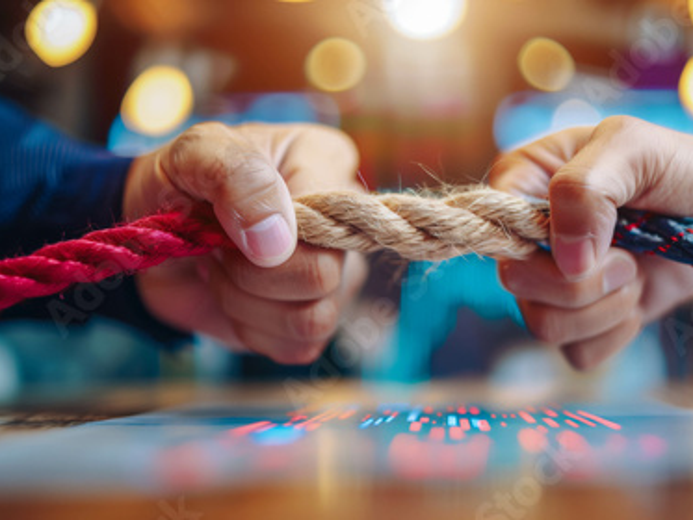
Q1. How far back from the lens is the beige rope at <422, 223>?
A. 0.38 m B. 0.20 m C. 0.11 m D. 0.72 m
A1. A. 0.38 m

